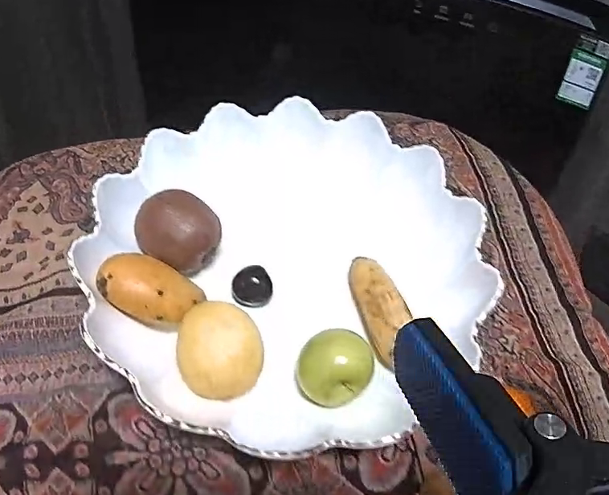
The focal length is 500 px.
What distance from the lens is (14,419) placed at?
0.907 ft

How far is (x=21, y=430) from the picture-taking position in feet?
0.90

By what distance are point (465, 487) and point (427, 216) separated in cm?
30.8

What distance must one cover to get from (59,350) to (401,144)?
363 mm

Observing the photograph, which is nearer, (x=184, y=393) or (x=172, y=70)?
(x=184, y=393)

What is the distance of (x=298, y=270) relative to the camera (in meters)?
0.38

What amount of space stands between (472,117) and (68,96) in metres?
0.51

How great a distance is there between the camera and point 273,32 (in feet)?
1.78

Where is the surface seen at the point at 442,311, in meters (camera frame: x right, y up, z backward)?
(0.098, -0.046, -0.340)

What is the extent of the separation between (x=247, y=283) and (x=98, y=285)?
4.02 inches

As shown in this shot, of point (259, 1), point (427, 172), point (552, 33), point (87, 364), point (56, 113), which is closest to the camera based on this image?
point (87, 364)

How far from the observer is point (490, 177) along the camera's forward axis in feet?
1.54

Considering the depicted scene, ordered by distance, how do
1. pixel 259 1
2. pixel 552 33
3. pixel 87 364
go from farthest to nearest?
pixel 259 1
pixel 552 33
pixel 87 364

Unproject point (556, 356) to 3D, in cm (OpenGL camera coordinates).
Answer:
(20.4, -9.0, -35.3)

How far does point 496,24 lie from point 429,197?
23.2 cm

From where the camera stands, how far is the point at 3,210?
0.39 m

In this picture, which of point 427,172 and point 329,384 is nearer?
point 329,384

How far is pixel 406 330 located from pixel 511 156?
1.761 feet

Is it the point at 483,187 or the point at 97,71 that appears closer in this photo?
the point at 483,187

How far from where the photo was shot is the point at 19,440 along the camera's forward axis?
0.880ft

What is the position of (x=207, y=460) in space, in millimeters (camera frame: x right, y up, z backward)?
(-54, -136, -287)

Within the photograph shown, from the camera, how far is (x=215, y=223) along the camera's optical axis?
1.152 ft

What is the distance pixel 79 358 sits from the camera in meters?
0.31
